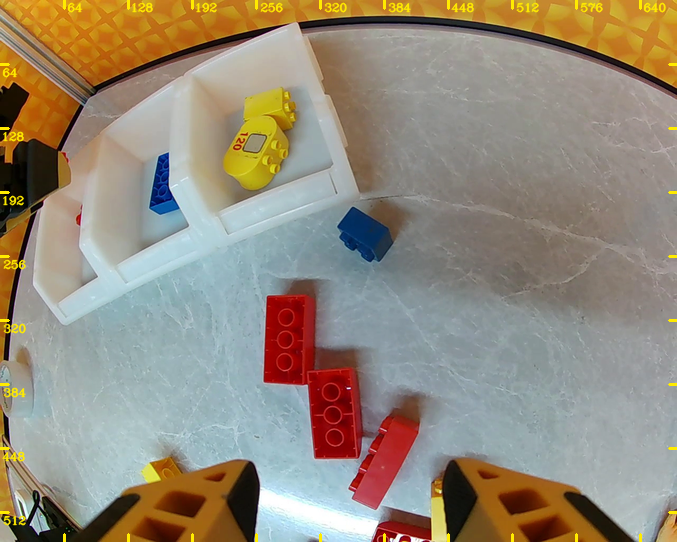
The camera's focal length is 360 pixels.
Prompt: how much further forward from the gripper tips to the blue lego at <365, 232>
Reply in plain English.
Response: 7.0 inches.

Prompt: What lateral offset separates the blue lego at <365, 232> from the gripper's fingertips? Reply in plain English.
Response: Just about 0.6 inches to the right.

